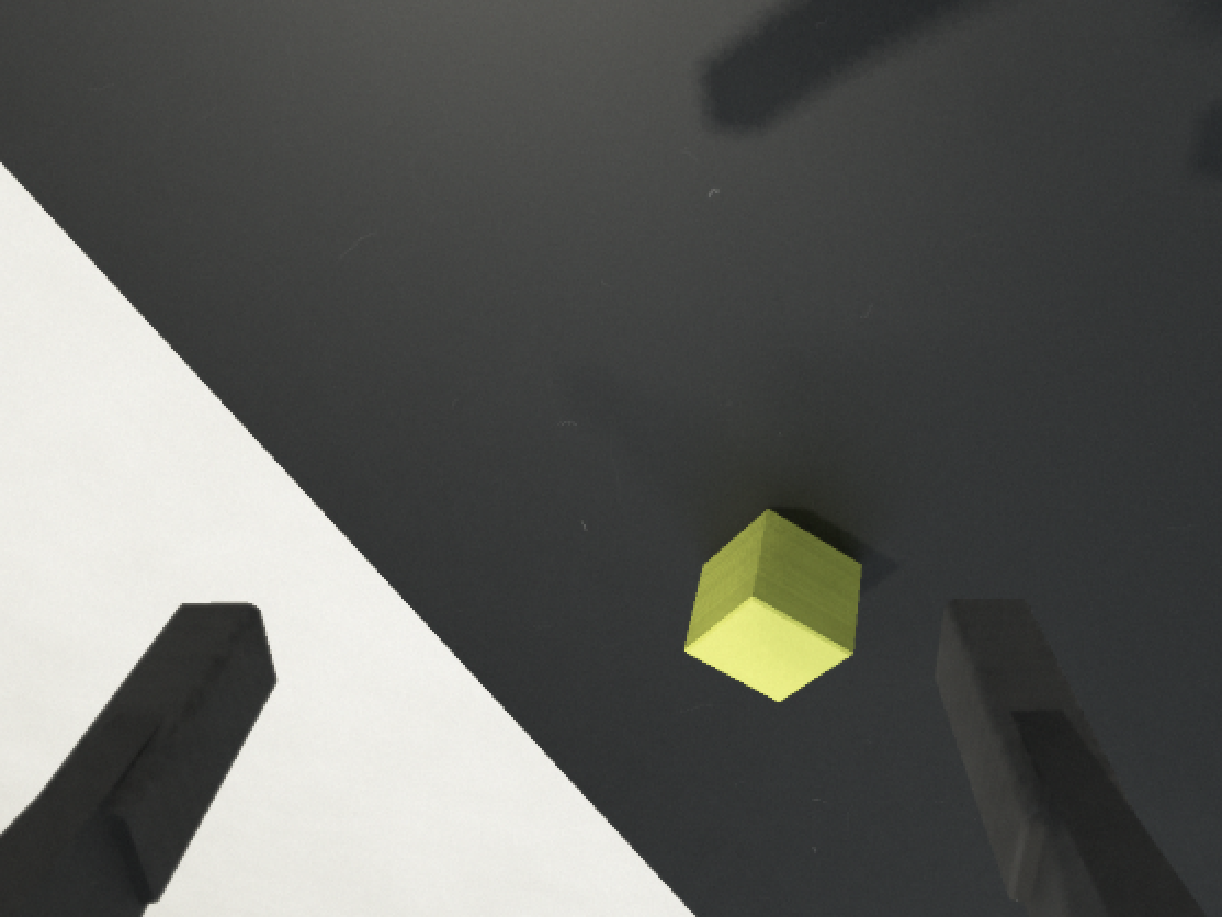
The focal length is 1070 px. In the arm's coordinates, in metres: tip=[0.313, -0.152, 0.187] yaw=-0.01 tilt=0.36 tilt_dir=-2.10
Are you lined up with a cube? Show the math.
Cube: at (775, 608)
Spot straight below the gripper: (744, 159)
Offset right in the picture ≈ 0.015 m
Offset up in the picture ≈ -0.098 m
Picture right, in the arm's axes = (cos(yaw), sin(yaw)) = (cos(-0.01), sin(-0.01)) = (1.000, -0.010)
Picture up, in the arm's axes = (-sin(yaw), cos(yaw)) = (0.010, 1.000)
Move = offset right × picture right + offset up × picture up = 0.015 × (1.000, -0.010) + (-0.098) × (0.010, 1.000) = (0.014, -0.098) m
Target = tip + move = (0.313, -0.152) + (0.014, -0.098) = (0.327, -0.250) m
Length of the move = √(0.014² + (-0.098)²) = 0.099 m
Lined up (within 0.02 m)? 0.099 ≥ 0.02, so no
